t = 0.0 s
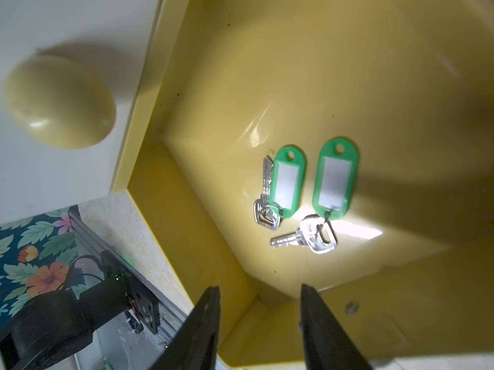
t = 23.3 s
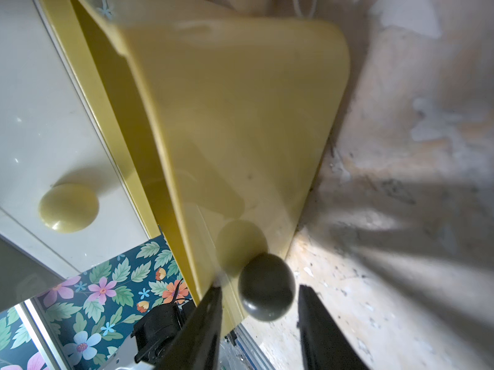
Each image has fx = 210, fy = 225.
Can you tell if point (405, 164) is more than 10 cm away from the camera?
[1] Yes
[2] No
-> 2
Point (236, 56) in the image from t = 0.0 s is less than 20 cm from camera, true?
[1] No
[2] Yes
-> 2
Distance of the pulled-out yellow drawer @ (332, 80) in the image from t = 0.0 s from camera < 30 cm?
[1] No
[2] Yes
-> 2
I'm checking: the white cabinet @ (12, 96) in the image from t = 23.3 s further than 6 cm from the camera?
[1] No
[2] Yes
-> 2
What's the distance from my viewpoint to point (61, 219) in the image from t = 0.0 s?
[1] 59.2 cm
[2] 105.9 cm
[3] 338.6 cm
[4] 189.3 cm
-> 1
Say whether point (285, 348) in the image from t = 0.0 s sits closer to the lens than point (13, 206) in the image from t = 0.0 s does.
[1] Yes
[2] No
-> 2
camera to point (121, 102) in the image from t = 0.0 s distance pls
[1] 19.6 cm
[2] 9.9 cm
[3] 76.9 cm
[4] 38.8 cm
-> 2
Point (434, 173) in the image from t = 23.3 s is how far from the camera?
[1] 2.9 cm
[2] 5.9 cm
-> 2
